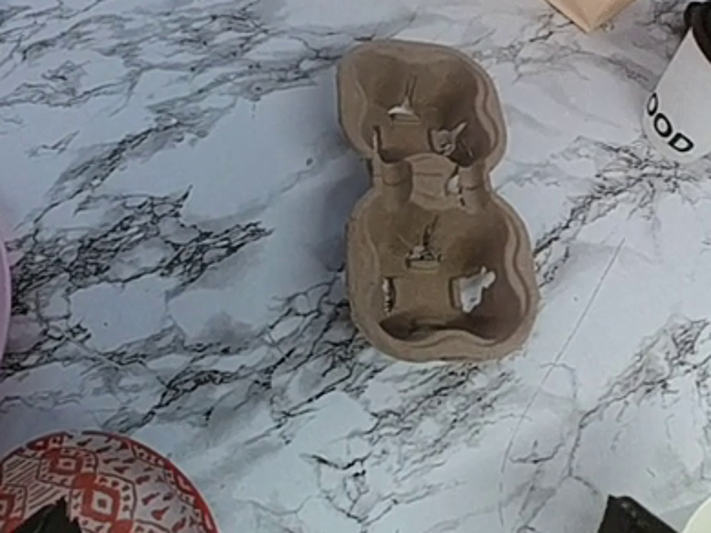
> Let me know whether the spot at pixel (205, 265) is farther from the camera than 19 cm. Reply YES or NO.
YES.
